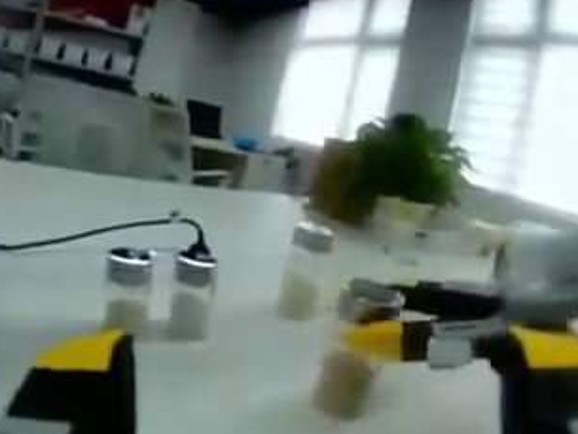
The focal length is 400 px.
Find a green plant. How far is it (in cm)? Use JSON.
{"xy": [408, 160], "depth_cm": 110.8}
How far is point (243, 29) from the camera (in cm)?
538.1
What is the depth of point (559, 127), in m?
2.208
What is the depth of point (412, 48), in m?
3.196
